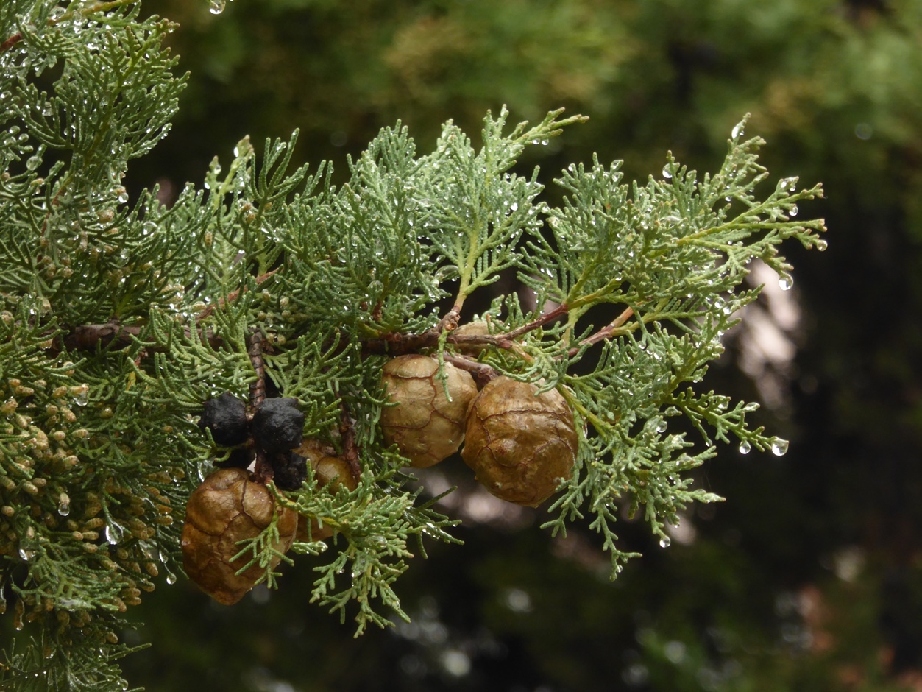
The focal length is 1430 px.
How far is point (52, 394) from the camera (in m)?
0.34
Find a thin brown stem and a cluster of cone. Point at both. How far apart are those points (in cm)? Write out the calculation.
Thin brown stem: pixel (349, 441), depth ≈ 36.0 cm
Cluster of cone: pixel (411, 421), depth ≈ 35.0 cm
Difference in the image plane ≈ 1.7 cm
Depth difference = 36.0 - 35.0 = 1.0 cm
Total distance = sqrt(difference in the image plane^2 + depth difference^2) = sqrt(1.7^2 + 1.0^2) = 2.0 cm
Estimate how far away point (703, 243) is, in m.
0.35
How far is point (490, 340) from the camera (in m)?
0.36
